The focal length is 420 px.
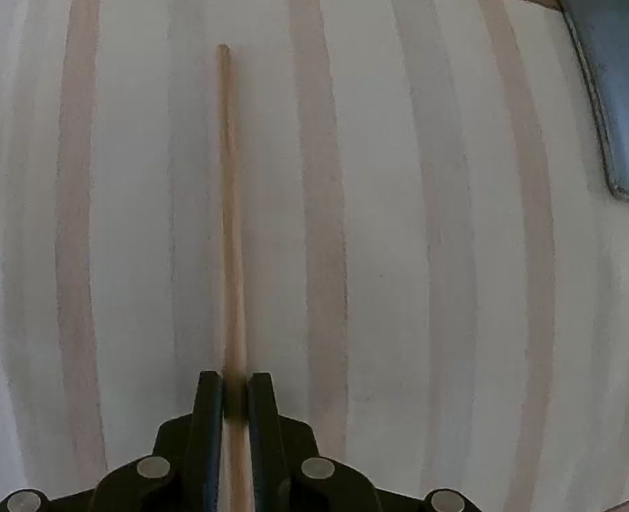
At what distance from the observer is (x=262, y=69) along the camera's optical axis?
156 mm

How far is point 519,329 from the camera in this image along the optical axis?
162 mm

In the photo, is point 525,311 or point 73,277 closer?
point 73,277

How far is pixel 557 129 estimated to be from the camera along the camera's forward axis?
0.556 ft

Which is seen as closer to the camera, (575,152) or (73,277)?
(73,277)

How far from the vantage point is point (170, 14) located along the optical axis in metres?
0.154

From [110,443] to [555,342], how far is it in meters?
0.195

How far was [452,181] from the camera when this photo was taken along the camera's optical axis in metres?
0.164

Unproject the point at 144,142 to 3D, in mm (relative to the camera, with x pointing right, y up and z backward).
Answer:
(-65, 46, -151)

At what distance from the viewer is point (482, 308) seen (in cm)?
16.2

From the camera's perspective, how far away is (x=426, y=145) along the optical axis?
6.42 inches

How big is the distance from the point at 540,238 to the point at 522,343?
0.149 feet

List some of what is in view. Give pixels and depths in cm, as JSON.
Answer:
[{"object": "striped table", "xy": [406, 155], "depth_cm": 16.2}]

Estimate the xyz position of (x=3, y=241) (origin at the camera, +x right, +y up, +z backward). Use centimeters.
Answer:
(-12.9, 0.8, -14.1)

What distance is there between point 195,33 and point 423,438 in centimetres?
19.2

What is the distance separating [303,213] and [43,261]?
106mm

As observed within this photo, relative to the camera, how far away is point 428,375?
157 mm
